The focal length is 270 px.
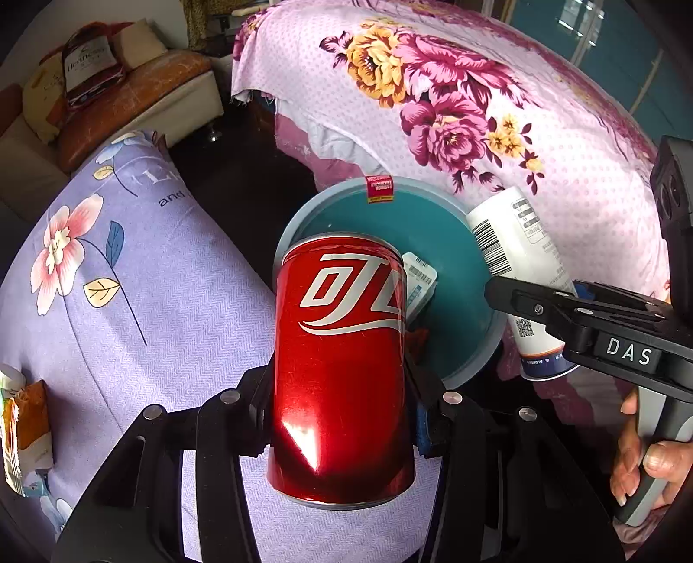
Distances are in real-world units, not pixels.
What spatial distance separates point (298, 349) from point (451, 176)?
0.32 m

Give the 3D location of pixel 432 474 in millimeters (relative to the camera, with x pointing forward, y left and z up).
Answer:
(126, -59, -121)

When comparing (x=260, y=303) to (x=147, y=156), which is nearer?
(x=260, y=303)

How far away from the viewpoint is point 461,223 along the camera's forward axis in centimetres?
27.8

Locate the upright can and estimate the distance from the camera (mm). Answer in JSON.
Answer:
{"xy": [340, 368], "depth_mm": 80}

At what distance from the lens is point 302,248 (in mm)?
99

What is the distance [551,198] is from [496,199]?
0.20 m

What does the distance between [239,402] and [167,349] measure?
0.12 m

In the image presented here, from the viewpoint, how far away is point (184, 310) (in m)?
0.16

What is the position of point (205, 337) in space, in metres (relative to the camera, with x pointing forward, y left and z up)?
(0.157, 0.088, -0.037)

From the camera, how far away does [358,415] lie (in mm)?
74

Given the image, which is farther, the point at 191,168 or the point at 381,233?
the point at 191,168

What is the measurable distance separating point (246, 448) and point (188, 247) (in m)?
0.16

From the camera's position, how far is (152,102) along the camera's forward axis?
552mm

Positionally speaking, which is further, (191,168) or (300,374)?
(191,168)

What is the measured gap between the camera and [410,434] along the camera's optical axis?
7.9 centimetres

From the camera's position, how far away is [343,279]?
0.09 meters

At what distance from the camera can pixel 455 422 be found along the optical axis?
0.07 metres

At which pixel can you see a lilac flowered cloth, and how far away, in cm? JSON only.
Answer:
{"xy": [182, 303], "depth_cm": 16.6}
